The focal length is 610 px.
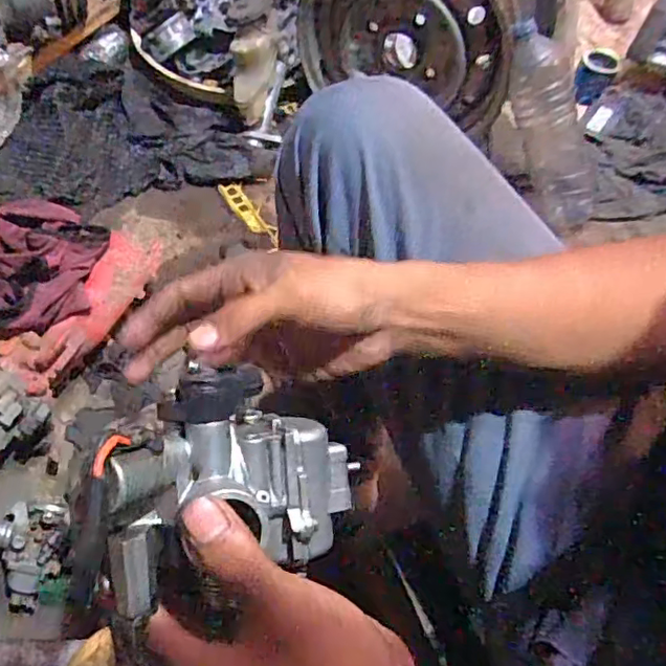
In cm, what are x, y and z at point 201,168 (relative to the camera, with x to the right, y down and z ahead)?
(-22.5, -27.5, 99.9)

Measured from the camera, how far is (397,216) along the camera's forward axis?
1.411ft

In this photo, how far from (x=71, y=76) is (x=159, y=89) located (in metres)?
0.15

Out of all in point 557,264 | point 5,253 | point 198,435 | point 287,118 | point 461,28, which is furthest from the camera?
point 287,118

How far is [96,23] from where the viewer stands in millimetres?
1042

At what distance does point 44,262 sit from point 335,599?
62.5 cm

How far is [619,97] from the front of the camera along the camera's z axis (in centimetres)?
117.1

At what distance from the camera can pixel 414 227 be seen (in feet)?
1.44

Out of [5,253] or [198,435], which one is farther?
[5,253]

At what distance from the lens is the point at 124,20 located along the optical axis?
3.490ft

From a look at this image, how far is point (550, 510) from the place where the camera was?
0.44 meters

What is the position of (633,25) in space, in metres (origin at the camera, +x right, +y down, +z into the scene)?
(0.596, -0.628, 1.392)

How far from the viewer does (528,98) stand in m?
0.95

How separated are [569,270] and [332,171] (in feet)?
0.55

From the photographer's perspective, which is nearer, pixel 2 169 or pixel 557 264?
pixel 557 264

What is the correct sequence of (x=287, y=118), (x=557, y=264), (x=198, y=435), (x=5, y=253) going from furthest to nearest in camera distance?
(x=287, y=118)
(x=5, y=253)
(x=557, y=264)
(x=198, y=435)

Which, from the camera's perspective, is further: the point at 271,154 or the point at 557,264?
the point at 271,154

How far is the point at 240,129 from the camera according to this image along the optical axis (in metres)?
1.02

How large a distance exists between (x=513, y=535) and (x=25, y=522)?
50.0cm

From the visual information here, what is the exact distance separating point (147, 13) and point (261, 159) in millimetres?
352

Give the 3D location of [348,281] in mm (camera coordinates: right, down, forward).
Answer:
(5, -28, 333)

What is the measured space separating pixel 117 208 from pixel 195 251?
0.14 metres

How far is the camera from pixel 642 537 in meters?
0.43
